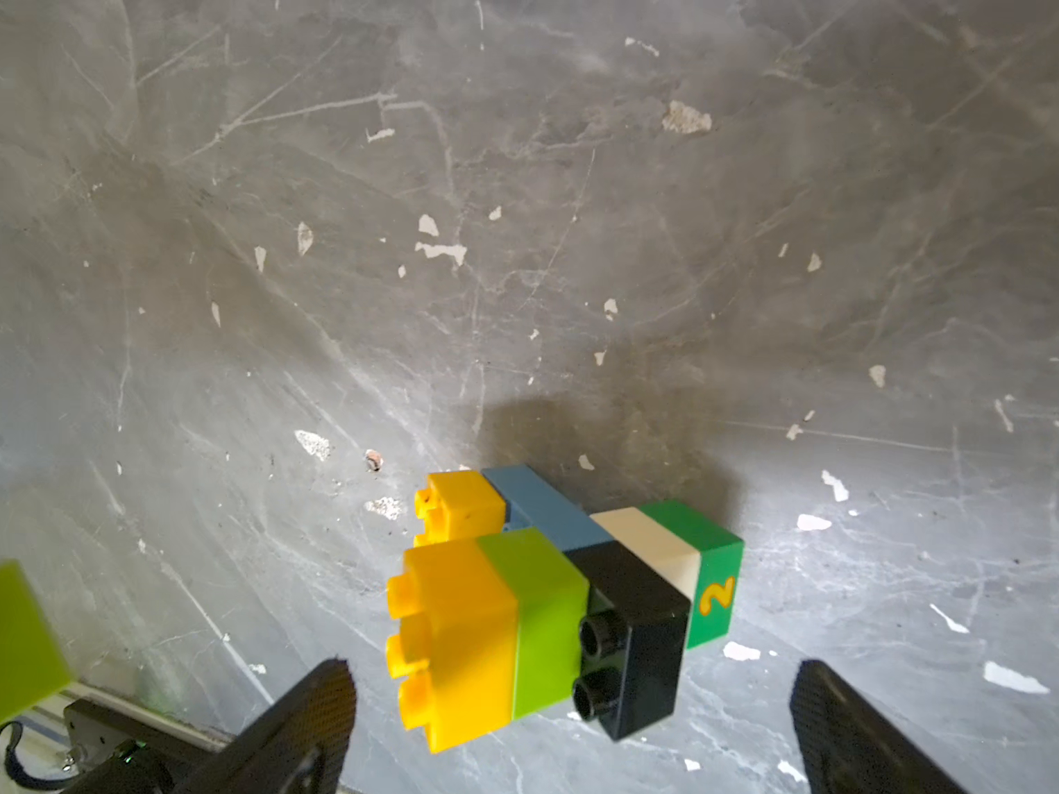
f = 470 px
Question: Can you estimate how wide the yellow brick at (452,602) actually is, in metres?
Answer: I'd put it at 0.029 metres.

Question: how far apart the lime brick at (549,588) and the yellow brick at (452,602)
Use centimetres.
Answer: Looks like 2.3 centimetres.

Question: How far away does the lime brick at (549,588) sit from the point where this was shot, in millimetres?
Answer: That's 112 millimetres.

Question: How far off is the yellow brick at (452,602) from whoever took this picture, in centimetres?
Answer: Close to 10.3 centimetres.

